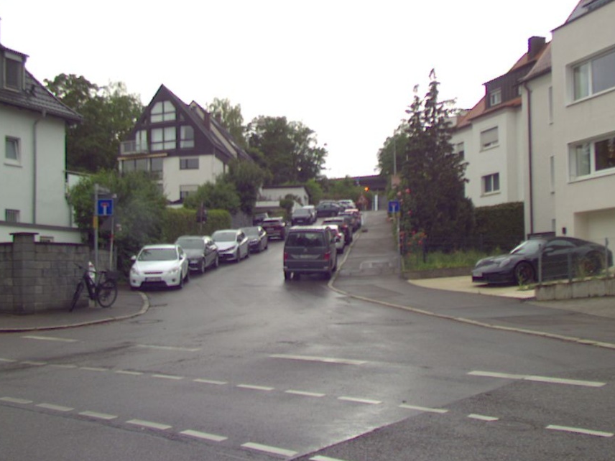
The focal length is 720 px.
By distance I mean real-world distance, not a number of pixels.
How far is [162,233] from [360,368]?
22.0 m

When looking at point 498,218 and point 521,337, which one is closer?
point 521,337

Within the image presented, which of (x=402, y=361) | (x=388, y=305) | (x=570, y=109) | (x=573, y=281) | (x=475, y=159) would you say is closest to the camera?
(x=402, y=361)

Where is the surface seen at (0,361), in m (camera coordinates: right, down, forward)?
(-4.73, 1.96, 10.76)

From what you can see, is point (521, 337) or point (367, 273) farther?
point (367, 273)

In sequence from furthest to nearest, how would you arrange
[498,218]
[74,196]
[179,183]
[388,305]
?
1. [179,183]
2. [498,218]
3. [74,196]
4. [388,305]

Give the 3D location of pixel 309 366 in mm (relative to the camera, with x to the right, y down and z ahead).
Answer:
(13, 1754, 9447)

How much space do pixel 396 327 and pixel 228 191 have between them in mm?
36416

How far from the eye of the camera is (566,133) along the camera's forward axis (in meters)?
29.1

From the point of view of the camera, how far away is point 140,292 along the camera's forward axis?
2454 cm

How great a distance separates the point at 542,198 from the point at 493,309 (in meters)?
17.1

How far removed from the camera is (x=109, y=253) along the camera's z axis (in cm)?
2573

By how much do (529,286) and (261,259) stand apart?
19.8m

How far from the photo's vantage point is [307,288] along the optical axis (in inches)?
1074

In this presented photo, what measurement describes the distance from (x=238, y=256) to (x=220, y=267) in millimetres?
1098

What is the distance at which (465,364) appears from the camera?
9327mm

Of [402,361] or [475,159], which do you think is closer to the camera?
[402,361]

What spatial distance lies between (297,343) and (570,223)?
65.6 ft

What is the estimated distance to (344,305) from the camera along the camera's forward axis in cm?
1966

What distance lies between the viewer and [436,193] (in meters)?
32.1

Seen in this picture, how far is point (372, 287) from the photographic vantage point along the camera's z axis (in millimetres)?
25136

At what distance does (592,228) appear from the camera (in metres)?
28.5

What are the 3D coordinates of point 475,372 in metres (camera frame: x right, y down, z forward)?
(2.01, 1.66, 8.69)
